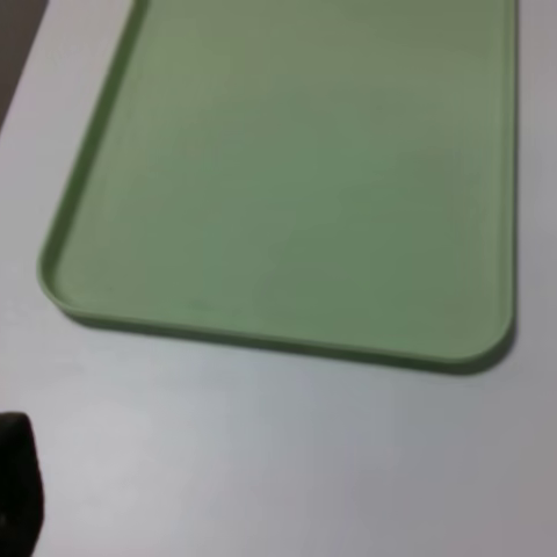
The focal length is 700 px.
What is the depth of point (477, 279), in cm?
40.1
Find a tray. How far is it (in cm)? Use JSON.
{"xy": [296, 174], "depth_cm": 44.4}
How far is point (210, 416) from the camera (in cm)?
36.8
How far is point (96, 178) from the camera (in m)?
0.45
